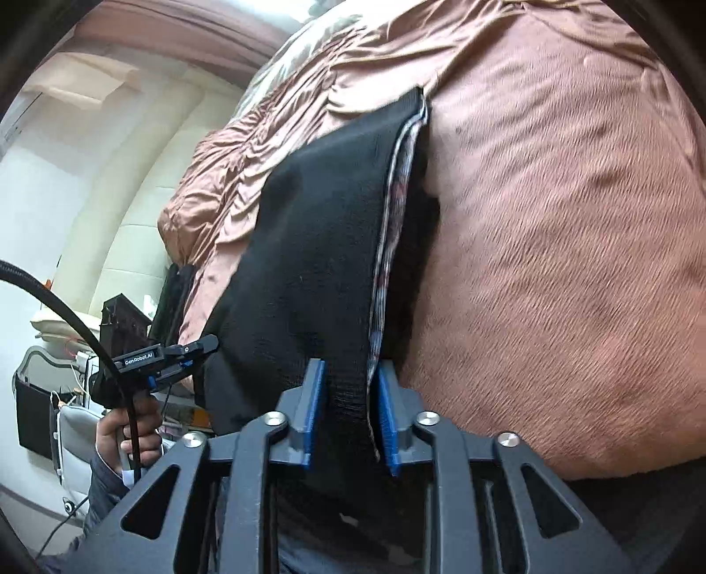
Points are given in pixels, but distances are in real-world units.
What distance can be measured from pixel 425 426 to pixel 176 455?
67 mm

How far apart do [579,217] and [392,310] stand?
10.4cm

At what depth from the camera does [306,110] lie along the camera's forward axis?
1.325ft

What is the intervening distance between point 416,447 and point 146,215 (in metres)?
1.36

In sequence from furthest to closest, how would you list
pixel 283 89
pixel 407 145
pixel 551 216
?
pixel 283 89 > pixel 407 145 > pixel 551 216

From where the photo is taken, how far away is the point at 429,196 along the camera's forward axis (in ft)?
0.51

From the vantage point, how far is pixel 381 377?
0.334ft

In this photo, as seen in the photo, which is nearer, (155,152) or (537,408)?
(537,408)

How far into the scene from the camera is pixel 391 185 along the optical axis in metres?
0.13

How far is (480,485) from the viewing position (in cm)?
6.0

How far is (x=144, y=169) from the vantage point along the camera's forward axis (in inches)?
39.43

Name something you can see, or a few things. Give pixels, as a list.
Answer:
- pants (318, 247)
- brown blanket (564, 247)

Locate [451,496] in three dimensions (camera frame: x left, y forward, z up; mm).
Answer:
(-21, 48, -41)

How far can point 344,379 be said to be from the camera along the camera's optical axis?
0.371ft

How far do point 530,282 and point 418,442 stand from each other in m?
0.08

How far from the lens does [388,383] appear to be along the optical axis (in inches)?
3.79

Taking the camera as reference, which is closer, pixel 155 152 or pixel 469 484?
pixel 469 484

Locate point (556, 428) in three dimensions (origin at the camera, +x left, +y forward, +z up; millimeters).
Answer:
(-79, 81, -48)
